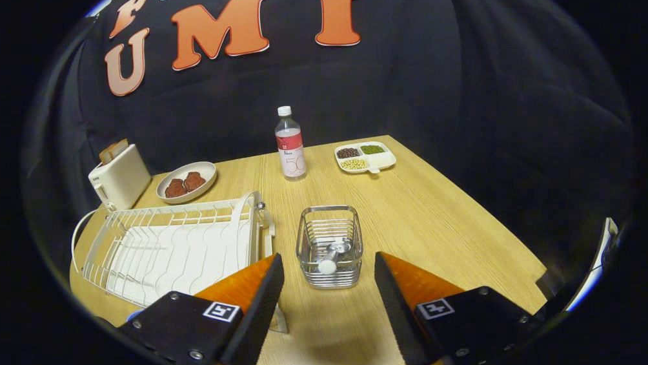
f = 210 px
- depth from camera for the wooden table at (437, 234)
Use cm. Leave out the unit.
= 31.1
- depth from camera for pixel (180, 285)
Use cm. Leave out the unit.
= 23.1
- depth from camera for pixel (366, 49)
Use cm. Leave out the unit.
= 56.8
- depth from camera for pixel (317, 258)
Use cm. Leave out the unit.
= 28.6
- depth from camera for pixel (253, 277)
Use cm. Leave out the unit.
= 11.1
- depth from camera for pixel (273, 276)
Use cm. Leave out the unit.
= 12.0
- Quick one: depth of pixel (460, 294) in cm? Leave out the unit.
= 6.9
- Along the viewing direction, how far away is pixel (256, 30) in cm? Leave out the unit.
= 46.8
